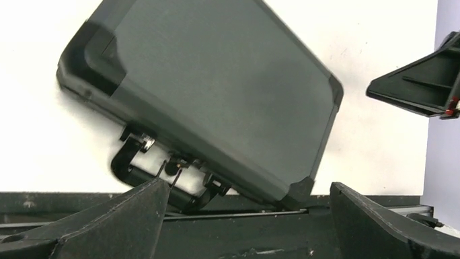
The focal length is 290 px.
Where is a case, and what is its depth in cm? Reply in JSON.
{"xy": [184, 60], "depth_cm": 29.4}
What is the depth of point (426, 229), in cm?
8.4
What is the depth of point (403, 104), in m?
0.327
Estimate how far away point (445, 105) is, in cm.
29.6
